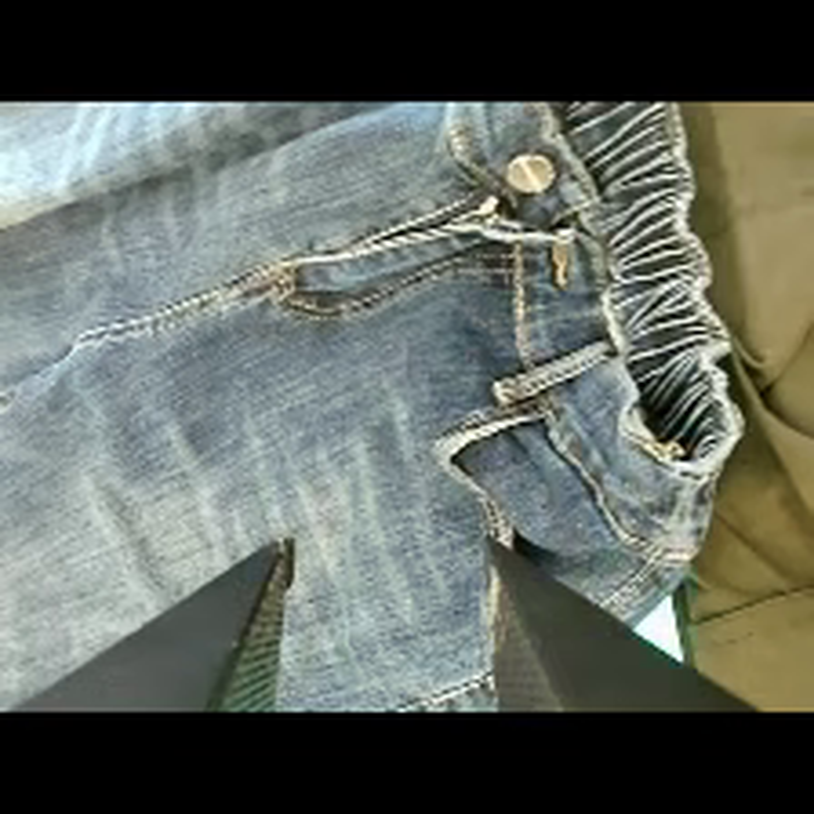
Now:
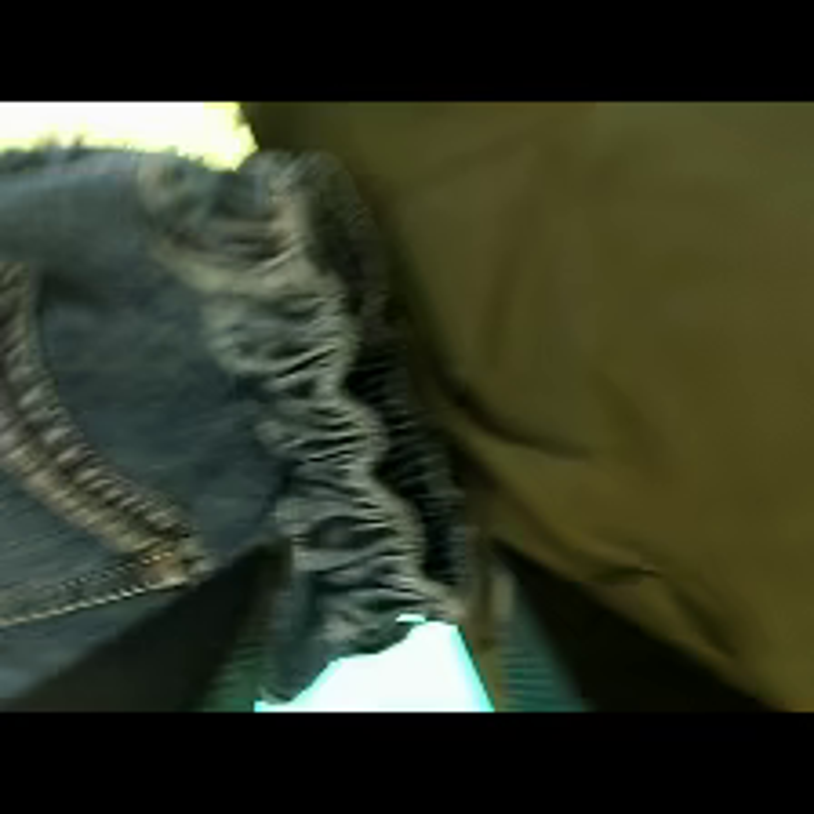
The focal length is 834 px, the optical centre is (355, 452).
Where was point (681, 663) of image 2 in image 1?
on the gripper
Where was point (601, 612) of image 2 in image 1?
on the gripper
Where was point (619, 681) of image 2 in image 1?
on the gripper
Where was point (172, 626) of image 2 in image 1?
on the gripper
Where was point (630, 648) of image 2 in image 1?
on the gripper
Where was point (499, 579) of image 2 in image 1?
on the gripper
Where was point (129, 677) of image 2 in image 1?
on the gripper
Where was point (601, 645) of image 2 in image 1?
on the gripper
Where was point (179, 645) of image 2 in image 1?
on the gripper
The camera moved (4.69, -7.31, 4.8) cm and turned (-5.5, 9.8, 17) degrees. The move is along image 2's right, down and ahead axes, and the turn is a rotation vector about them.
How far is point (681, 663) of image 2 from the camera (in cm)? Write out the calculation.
Match in image 1: it moves with the camera, so can't triangulate
Depth: about 11.1 cm
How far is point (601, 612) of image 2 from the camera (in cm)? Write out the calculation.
Match in image 1: it moves with the camera, so can't triangulate
Depth: about 13.0 cm
